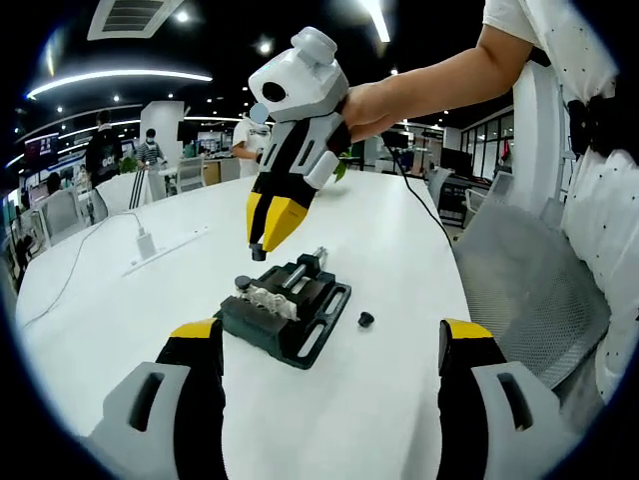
camera distance the vise @ 300,323 minus the small dark rubber stopper @ 258,252 (centimeters) ... 4
estimated depth of point 341,352 (centimeters) ... 21
farther one between the dark cap @ 244,283 and point 215,104 ... point 215,104
measured depth of point 261,328 (centimeters) ... 18
the vise @ 300,323 → the small dark rubber stopper @ 258,252 length (centimeters) ... 10
point 341,268 z-depth (centimeters) ... 37
point 270,107 depth from viewpoint (centimeters) ... 17
farther target (point 369,160, point 498,273) ... point 369,160
